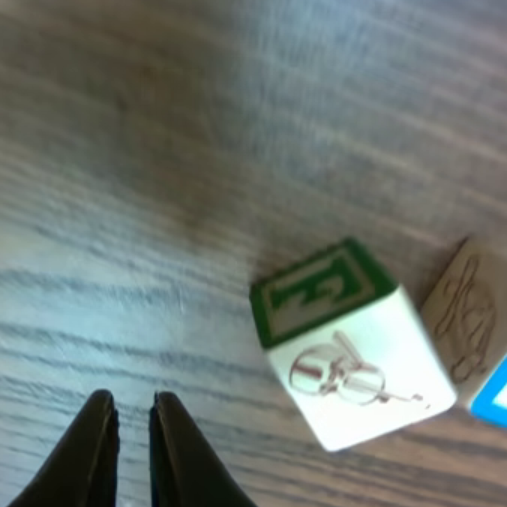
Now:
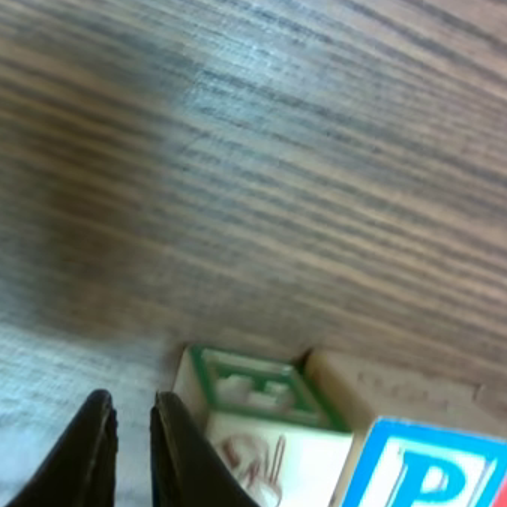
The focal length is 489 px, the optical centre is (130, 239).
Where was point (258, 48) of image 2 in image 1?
out of view
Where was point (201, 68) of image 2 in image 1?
out of view
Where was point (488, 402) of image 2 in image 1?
out of view
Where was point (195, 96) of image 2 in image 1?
out of view
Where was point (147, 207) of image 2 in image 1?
[317, 91]
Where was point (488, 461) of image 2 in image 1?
out of view
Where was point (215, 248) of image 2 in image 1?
[382, 135]
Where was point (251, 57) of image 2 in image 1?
out of view
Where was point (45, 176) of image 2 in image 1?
[217, 57]
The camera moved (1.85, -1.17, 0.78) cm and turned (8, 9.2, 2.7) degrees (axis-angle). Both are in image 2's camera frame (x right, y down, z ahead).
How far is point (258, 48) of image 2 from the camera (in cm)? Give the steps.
Same point in image 1: out of view, so can't triangulate
Depth ≈ 10.4 cm
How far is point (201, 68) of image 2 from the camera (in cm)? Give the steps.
Same point in image 1: out of view, so can't triangulate
Depth ≈ 10.4 cm
